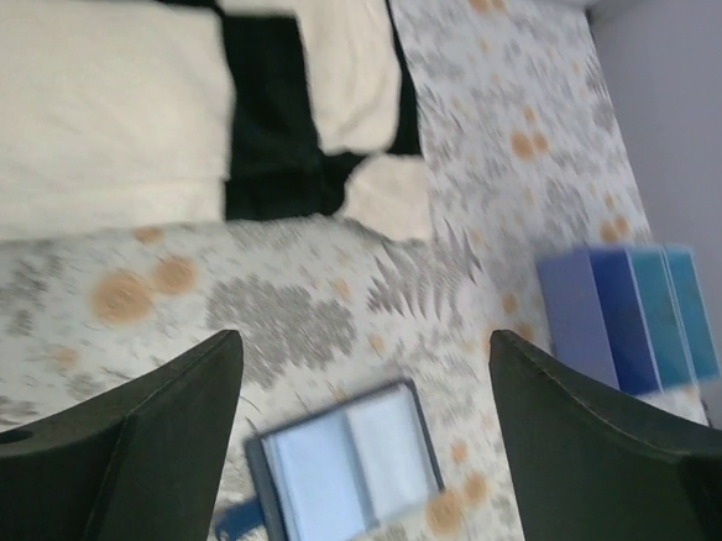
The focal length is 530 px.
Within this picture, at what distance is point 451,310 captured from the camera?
532mm

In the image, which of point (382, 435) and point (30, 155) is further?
point (382, 435)

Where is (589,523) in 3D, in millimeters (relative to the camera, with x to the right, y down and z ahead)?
(36, 40, 82)

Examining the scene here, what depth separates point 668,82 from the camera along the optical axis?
30.79 inches

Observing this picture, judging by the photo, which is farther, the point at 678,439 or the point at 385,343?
the point at 385,343

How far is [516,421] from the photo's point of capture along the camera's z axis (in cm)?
12.4

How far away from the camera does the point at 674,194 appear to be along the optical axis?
31.34 inches

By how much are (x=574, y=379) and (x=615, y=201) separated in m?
0.725

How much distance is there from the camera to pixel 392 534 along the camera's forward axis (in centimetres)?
44.0

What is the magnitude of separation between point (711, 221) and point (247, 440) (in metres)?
0.727

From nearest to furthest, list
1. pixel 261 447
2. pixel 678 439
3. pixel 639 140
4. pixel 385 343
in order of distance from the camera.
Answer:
pixel 678 439 → pixel 261 447 → pixel 385 343 → pixel 639 140

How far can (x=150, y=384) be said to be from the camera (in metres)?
0.100

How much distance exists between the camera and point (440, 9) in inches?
25.15

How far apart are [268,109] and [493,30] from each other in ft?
1.623

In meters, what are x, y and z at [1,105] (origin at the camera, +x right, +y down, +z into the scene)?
(-0.158, -0.073, 0.236)

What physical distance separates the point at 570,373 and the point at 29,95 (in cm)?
25.3

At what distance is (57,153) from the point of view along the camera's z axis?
0.263m

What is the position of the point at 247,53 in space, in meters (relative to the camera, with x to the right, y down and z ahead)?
(-0.060, -0.116, 0.284)

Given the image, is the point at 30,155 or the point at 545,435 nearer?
the point at 545,435

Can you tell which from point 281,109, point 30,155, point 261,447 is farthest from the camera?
point 261,447

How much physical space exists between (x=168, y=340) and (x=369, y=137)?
0.203 m

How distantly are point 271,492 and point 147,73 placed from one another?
0.957 feet

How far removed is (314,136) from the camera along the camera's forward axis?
0.341m
